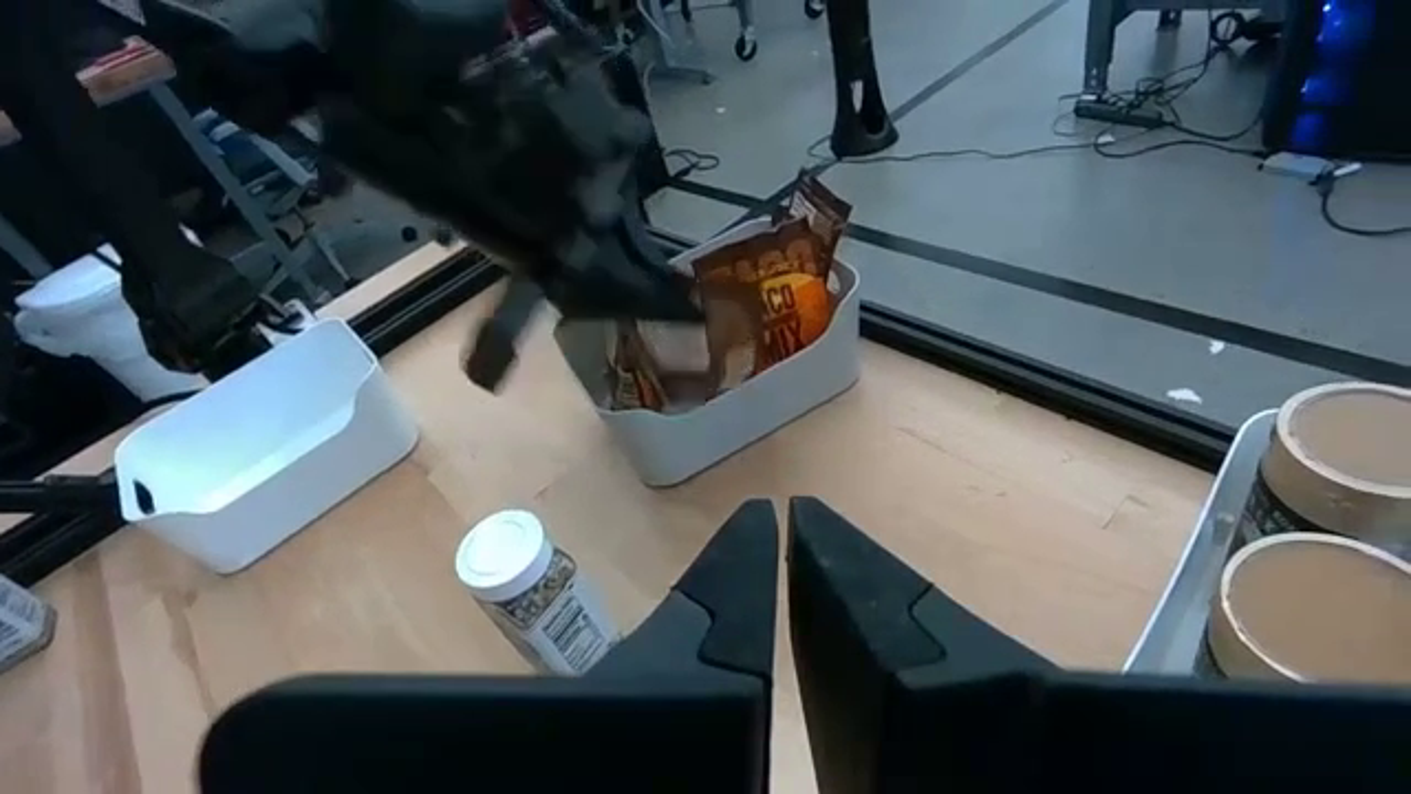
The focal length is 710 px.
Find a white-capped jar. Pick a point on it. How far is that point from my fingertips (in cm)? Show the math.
Where the fingertips would meet: pixel (779, 522), depth: about 10.9 cm
White-capped jar: pixel (521, 574), depth: about 32.5 cm
Ahead = object depth - fingertip depth = 32.5 - 10.9 = 21.6 cm
Right of the fingertips: about -9.7 cm
Down from the fingertips: about 6.1 cm
Straight-line distance = sqrt(ahead^2 + right^2 + down^2) = sqrt(21.6^2 + (-9.7)^2 + 6.1^2) = 24.5 cm
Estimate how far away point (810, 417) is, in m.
0.497
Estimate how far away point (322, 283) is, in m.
2.727
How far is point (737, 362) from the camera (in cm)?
48.2
